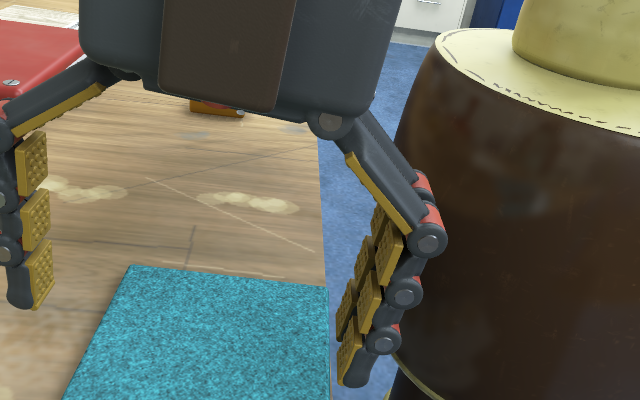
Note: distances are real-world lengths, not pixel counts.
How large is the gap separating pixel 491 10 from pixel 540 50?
4649 millimetres

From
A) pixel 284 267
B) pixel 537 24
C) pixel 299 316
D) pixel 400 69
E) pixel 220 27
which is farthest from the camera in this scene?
pixel 400 69

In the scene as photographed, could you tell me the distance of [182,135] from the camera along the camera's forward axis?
0.540 m

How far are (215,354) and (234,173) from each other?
224mm

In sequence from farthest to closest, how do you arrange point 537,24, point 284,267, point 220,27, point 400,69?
1. point 400,69
2. point 537,24
3. point 284,267
4. point 220,27

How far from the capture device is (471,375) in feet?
1.691

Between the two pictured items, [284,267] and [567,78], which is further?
[567,78]

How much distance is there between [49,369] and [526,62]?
1.457 ft

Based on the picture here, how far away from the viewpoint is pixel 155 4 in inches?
6.03

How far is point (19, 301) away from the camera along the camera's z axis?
9.03 inches

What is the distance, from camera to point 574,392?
48.6 centimetres

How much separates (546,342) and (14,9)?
2.699ft

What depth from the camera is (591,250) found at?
1.365 ft

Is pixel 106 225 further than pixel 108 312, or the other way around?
pixel 106 225

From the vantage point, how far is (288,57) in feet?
0.527

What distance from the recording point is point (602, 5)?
434mm

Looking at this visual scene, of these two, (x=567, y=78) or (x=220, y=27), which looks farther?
(x=567, y=78)

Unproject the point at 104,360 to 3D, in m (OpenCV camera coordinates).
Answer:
(-0.110, 0.082, 0.279)

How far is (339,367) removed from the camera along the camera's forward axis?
0.242 metres

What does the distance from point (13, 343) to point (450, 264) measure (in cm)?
34.0

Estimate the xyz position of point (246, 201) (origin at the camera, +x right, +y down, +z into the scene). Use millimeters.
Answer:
(-61, 1, 450)

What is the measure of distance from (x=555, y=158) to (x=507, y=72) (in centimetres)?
10.2

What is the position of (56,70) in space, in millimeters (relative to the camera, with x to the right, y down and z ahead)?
(-266, -131, 551)
